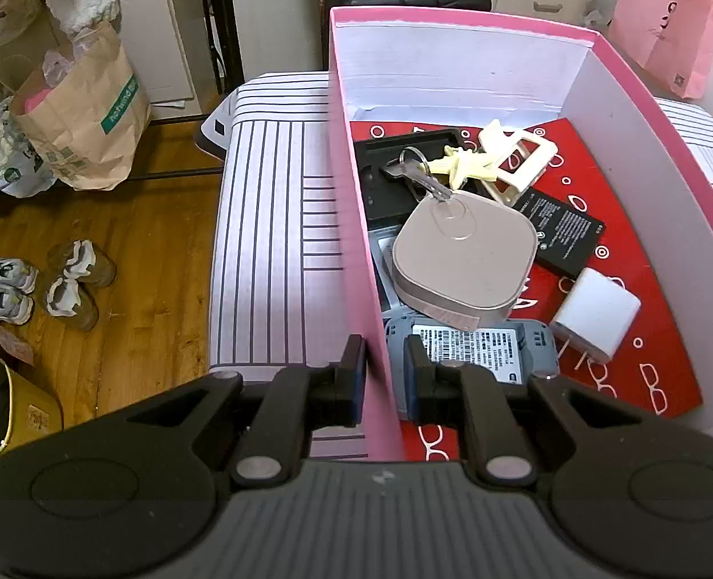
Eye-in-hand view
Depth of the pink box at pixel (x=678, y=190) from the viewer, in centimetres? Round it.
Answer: 20
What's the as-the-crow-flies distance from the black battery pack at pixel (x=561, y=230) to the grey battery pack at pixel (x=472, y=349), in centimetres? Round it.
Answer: 11
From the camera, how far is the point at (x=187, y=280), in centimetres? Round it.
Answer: 99
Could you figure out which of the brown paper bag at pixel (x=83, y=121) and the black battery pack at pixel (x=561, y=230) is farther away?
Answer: brown paper bag
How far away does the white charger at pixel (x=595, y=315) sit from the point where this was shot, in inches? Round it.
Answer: 8
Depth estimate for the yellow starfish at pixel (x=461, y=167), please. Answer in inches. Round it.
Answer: 10
